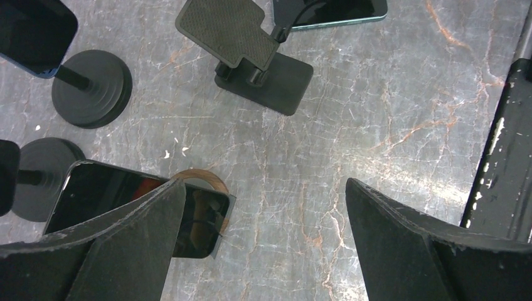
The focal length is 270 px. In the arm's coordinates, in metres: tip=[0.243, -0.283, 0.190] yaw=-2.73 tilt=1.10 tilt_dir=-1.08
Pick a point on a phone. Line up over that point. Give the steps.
Phone: at (318, 20)
Where the gripper would land: (292, 198)
Offset right in the picture ~ 0.040 m
Offset up in the picture ~ 0.229 m
Picture right, in the arm's axes = (cos(yaw), sin(yaw)) = (cos(-2.73), sin(-2.73)) = (-0.916, -0.400)
Picture up, in the arm's axes = (-sin(yaw), cos(yaw)) = (0.400, -0.916)
Move = offset right * picture right + offset up * picture up = 0.040 * (-0.916, -0.400) + 0.229 * (0.400, -0.916) = (0.055, -0.226) m
Target = tip + move = (0.243, -0.283) + (0.055, -0.226) = (0.298, -0.509) m
Length of the move = sqrt(0.055**2 + (-0.226)**2) = 0.233 m
Lined up before the move (within 0.02 m)? 0.233 >= 0.02, so no
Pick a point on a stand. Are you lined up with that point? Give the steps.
Stand: at (49, 155)
Where the gripper would land: (292, 198)
Offset right in the picture ~ -0.318 m
Offset up in the picture ~ 0.058 m
Picture right, in the arm's axes = (cos(yaw), sin(yaw)) = (cos(-2.73), sin(-2.73)) = (-0.916, -0.400)
Picture up, in the arm's axes = (-sin(yaw), cos(yaw)) = (0.400, -0.916)
Move = offset right * picture right + offset up * picture up = -0.318 * (-0.916, -0.400) + 0.058 * (0.400, -0.916) = (0.314, 0.074) m
Target = tip + move = (0.243, -0.283) + (0.314, 0.074) = (0.557, -0.209) m
Length of the move = sqrt(0.314**2 + 0.074**2) = 0.323 m
Lined up (within 0.02 m)? 0.323 >= 0.02, so no
